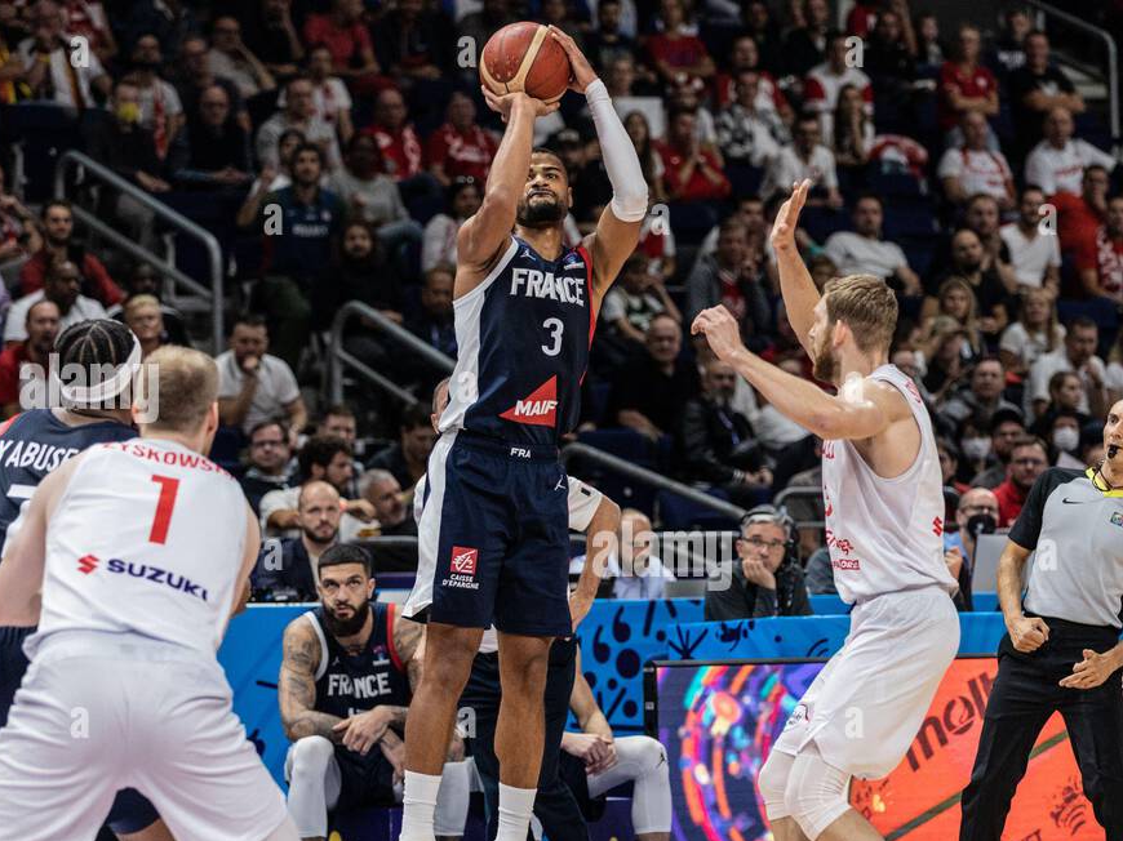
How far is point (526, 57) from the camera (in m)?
7.75
